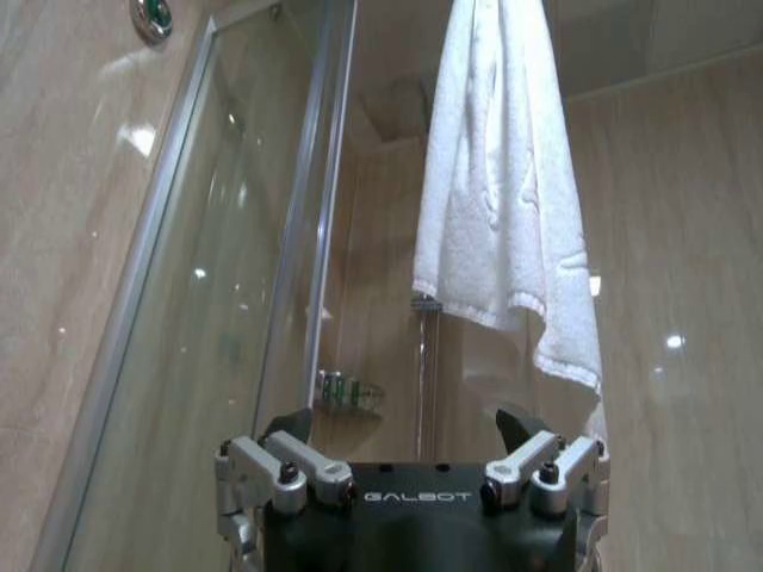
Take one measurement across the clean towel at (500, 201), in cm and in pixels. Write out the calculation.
Physical size ~ 25.4 cm
Opposite edges: (421, 212), (576, 191)
Size in pixels = sqrt((576 - 421)**2 + (212 - 191)**2) = 156 px
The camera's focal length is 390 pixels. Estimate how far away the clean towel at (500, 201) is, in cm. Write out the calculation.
Distance from the camera = focal length * physical size / size in pixels = 390 * 25.4 / 156 = 63.5 cm
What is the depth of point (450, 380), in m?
1.400
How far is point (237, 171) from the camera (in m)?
0.868
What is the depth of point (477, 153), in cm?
65.8
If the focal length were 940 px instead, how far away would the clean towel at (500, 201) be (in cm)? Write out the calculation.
Distance from the camera = focal length * physical size / size in pixels = 940 * 25.4 / 156 = 153.1 cm
